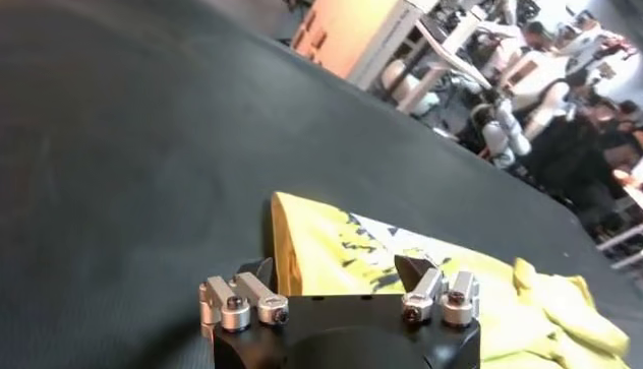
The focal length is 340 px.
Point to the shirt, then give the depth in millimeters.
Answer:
[459, 259], 398 millimeters

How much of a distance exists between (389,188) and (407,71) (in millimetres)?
2192

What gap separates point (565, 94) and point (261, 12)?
2.211 meters

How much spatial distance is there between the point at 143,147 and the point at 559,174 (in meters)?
3.627

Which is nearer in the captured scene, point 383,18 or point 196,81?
point 196,81

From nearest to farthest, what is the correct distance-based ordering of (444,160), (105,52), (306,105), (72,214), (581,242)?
(72,214)
(105,52)
(306,105)
(444,160)
(581,242)

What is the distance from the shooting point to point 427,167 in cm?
55.4

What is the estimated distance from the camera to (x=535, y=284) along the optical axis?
1.466 ft

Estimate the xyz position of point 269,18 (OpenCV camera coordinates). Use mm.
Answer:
(-425, -1344, 2703)

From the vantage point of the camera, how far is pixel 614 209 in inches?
119.83

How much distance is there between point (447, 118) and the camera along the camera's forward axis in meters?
3.759

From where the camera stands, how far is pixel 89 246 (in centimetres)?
20.1

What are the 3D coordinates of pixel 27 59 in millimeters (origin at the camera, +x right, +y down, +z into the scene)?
(-228, -97, 259)

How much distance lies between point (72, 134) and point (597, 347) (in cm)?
61.6

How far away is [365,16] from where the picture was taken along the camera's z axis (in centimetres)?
121.1

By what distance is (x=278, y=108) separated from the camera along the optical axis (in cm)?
41.4

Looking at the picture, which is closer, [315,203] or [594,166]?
[315,203]

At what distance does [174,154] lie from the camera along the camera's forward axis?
282 millimetres
